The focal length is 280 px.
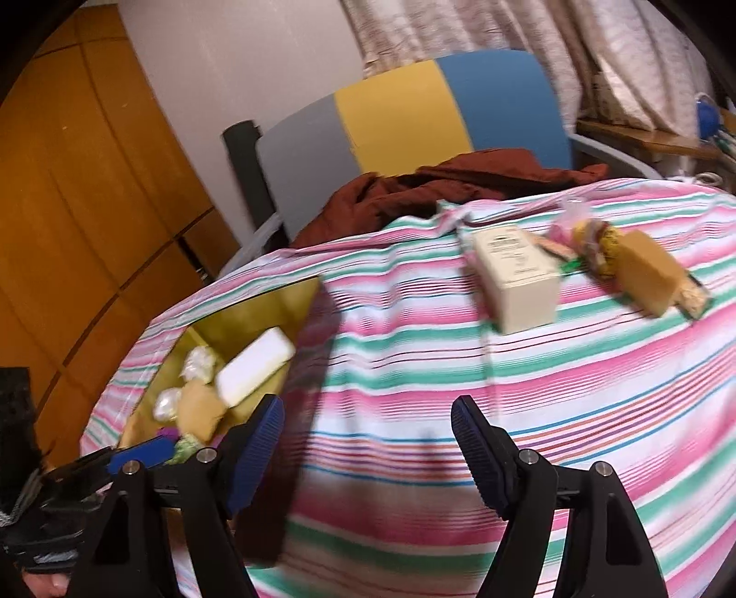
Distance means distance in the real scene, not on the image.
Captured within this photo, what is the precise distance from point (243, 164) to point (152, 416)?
1.117 metres

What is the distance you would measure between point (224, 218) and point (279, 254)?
112.3 centimetres

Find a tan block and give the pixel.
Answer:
[652, 272]

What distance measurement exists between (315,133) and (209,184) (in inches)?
30.75

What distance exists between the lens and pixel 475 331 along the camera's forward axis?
227 mm

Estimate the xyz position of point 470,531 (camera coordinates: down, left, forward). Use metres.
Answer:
(0.118, -0.058, 0.118)

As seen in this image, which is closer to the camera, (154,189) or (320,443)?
(320,443)

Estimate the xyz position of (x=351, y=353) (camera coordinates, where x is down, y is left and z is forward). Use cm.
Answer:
(3.0, 1.4, 26.5)

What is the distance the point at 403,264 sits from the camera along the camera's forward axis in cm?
34.2

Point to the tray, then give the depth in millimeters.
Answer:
[257, 307], 345 millimeters

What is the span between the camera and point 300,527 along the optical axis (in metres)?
0.155

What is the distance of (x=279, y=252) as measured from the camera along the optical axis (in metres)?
0.541

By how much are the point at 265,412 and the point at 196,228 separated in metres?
1.420

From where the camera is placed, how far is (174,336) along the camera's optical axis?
1.770 feet

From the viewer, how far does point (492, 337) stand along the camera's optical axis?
0.703 ft

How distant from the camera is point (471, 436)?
0.087 meters

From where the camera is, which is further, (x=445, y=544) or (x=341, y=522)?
(x=341, y=522)

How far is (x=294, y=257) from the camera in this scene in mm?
511

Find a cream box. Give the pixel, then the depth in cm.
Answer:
[515,281], 18.3 cm

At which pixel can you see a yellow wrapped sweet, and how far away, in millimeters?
(597, 243), 197 millimeters

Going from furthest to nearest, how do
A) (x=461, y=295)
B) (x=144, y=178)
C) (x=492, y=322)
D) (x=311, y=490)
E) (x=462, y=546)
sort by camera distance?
(x=144, y=178), (x=461, y=295), (x=492, y=322), (x=311, y=490), (x=462, y=546)

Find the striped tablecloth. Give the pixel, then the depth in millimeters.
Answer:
(460, 367), 207 millimeters
